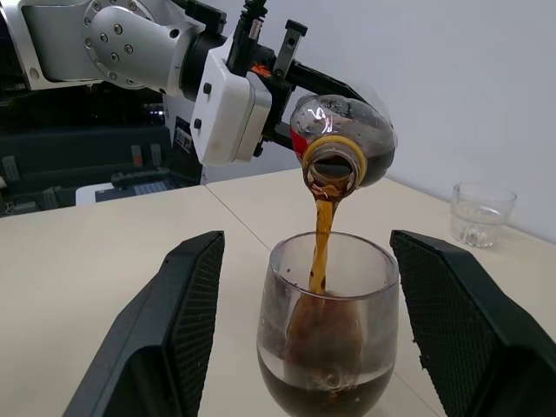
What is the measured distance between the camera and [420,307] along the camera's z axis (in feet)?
0.275

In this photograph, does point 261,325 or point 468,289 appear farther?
point 261,325

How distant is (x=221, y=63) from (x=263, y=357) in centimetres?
15.8

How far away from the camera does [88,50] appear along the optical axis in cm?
21.2

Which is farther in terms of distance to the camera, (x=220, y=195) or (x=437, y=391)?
(x=220, y=195)

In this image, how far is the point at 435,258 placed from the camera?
7.6 centimetres

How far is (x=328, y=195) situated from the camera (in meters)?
0.166

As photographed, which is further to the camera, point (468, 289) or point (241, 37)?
point (241, 37)

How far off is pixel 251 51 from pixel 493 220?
0.472 meters

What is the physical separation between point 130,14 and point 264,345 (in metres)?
0.206

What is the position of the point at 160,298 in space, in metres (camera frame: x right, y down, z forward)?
(-0.022, 0.017, 0.065)

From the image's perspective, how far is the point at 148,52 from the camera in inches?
8.18

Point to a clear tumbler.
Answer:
(481, 215)

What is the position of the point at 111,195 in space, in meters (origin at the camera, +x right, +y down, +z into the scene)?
(-0.455, -0.036, 0.962)

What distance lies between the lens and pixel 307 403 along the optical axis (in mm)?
179

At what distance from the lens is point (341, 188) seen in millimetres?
162

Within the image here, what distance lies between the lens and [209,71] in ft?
0.567

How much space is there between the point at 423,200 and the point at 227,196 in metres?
0.381
